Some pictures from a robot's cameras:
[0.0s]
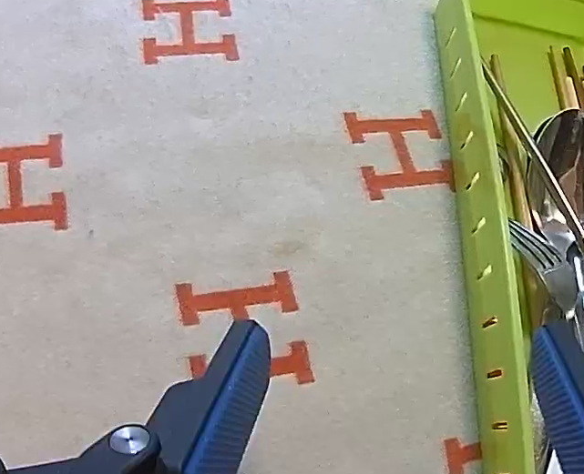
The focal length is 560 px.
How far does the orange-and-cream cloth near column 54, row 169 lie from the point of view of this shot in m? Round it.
0.23

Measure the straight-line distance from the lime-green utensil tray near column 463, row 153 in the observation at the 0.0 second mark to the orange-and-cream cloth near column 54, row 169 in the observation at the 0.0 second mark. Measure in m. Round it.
0.18

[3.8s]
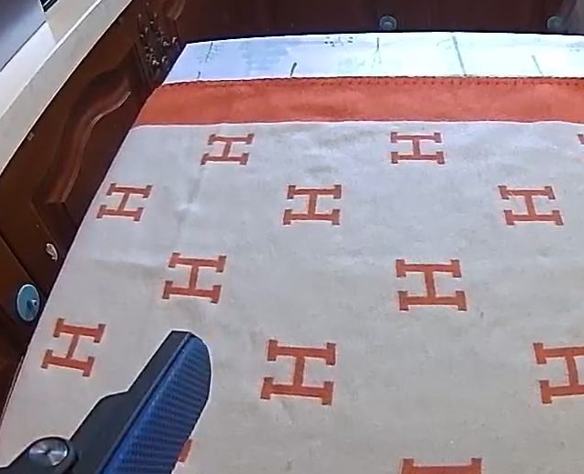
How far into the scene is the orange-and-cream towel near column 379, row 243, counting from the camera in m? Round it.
0.42

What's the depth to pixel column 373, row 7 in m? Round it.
1.09

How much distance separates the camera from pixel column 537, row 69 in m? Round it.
0.55

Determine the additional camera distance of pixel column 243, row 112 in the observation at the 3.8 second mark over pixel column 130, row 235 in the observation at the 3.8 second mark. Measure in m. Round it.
0.09

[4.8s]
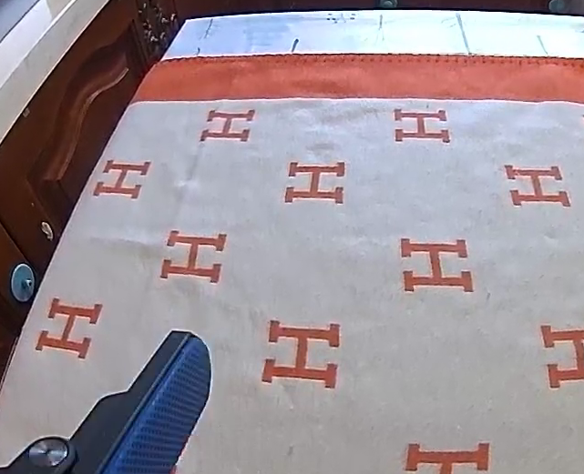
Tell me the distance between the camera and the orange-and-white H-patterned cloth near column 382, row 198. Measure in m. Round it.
0.42

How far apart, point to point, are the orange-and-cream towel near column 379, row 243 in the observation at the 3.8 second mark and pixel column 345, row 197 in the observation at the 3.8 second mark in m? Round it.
0.06

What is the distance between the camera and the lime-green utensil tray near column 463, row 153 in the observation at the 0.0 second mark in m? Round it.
0.24

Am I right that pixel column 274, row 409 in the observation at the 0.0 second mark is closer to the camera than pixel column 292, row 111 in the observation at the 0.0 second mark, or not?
Yes.

